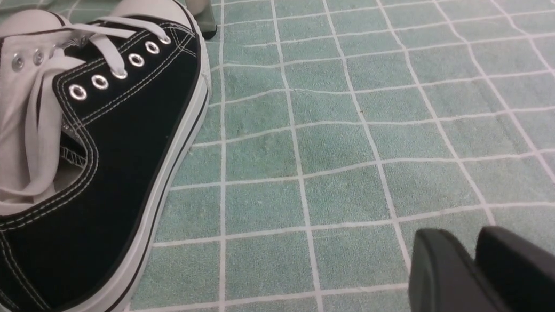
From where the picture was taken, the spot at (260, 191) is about 29.8 centimetres away.
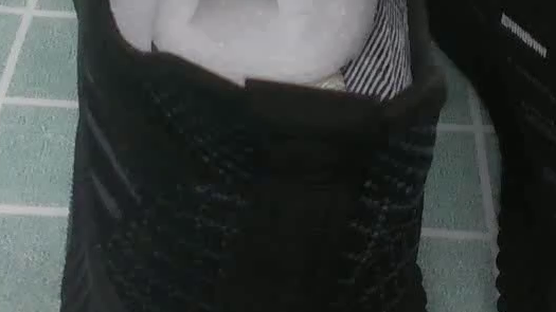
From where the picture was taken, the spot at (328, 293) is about 19.3 centimetres away.
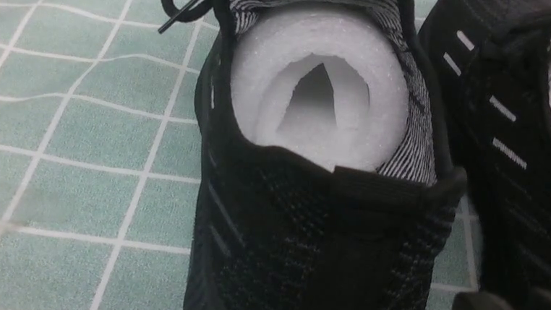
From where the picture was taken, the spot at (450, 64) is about 30.2 centimetres away.
